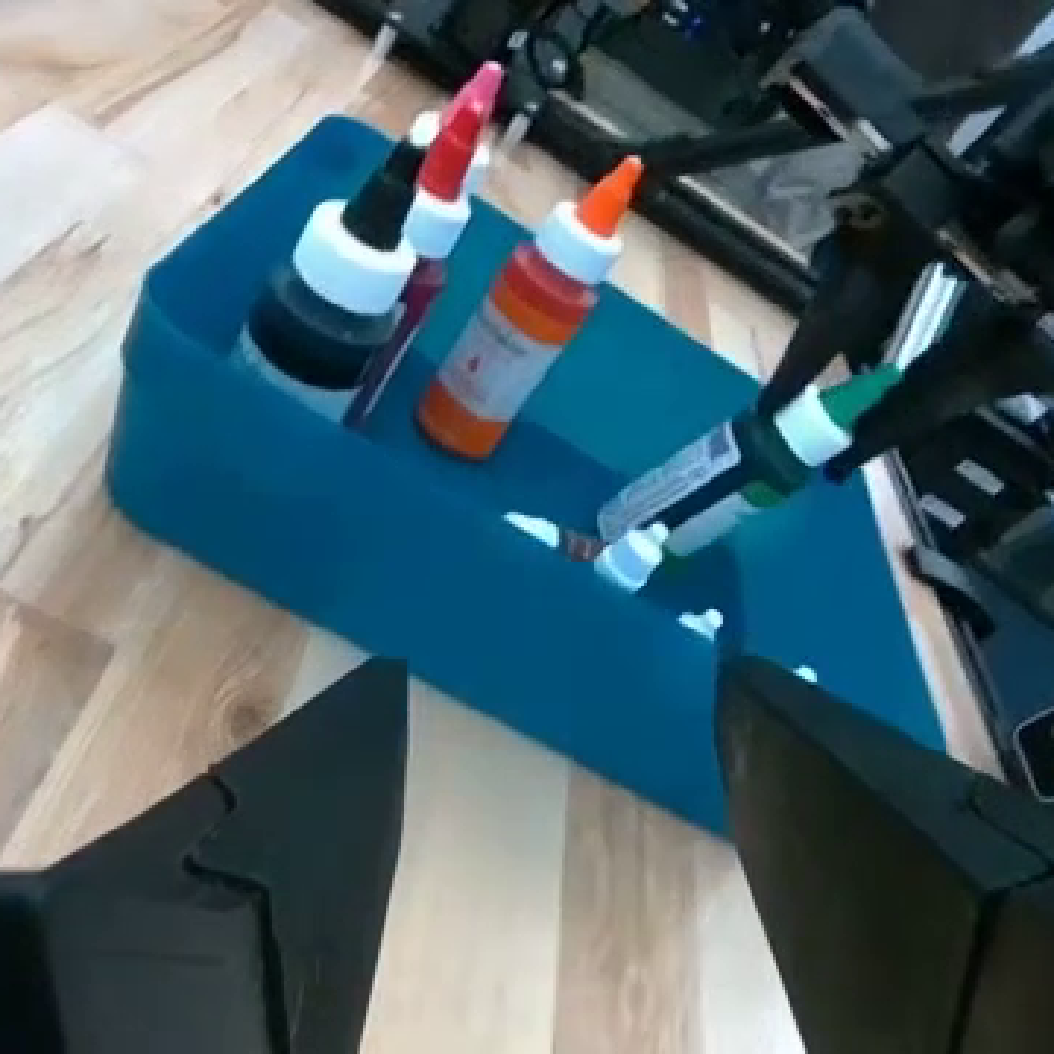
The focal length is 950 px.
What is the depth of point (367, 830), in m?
0.085
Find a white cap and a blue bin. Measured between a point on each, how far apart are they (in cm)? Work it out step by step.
White cap: at (355, 273), depth ≈ 22.5 cm
Blue bin: at (349, 522), depth ≈ 24.4 cm
Offset across the image ≈ 5.9 cm
Depth offset = 24.4 - 22.5 = 1.9 cm
Distance = √(offset across the image² + depth offset²) = √(5.9² + 1.9²) = 6.2 cm
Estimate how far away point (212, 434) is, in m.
0.234
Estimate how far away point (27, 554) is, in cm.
23.8
